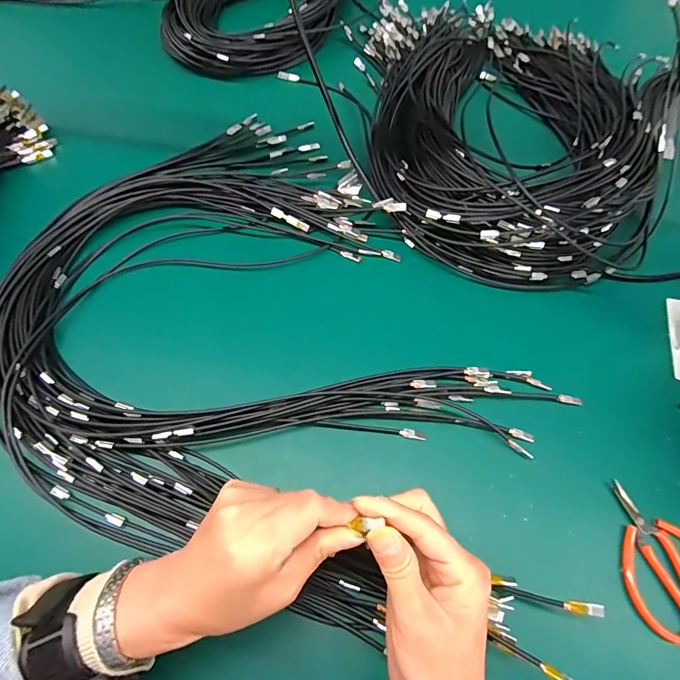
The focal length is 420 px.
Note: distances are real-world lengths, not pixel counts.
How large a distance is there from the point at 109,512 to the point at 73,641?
0.131m

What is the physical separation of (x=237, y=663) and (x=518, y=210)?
0.461 m

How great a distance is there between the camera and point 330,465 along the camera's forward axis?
378 mm

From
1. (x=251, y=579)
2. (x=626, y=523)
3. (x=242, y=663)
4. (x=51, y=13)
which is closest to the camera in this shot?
(x=251, y=579)

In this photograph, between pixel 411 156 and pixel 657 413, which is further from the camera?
pixel 411 156

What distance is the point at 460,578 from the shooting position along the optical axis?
22.5 cm

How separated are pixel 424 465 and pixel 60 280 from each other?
1.435 ft

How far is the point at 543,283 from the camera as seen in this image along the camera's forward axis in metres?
0.462

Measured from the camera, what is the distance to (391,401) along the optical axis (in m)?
0.398

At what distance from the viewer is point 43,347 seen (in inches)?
16.19

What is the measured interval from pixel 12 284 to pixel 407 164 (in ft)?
1.504

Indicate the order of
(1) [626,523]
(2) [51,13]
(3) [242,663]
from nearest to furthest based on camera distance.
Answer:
(3) [242,663], (1) [626,523], (2) [51,13]

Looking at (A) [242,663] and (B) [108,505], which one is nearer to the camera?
(A) [242,663]

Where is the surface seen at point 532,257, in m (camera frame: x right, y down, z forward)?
(0.206, -0.088, 0.461)

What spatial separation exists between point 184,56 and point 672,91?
678 millimetres

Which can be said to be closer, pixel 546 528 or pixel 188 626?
pixel 188 626

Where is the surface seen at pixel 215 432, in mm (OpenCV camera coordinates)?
(-112, 83, 372)

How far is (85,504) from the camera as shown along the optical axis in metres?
0.355

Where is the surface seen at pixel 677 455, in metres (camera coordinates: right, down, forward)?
(0.305, 0.105, 0.386)

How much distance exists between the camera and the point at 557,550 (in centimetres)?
34.5

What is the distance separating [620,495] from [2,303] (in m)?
0.628

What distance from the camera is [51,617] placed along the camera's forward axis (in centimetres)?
23.5

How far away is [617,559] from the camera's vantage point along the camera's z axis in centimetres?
34.1
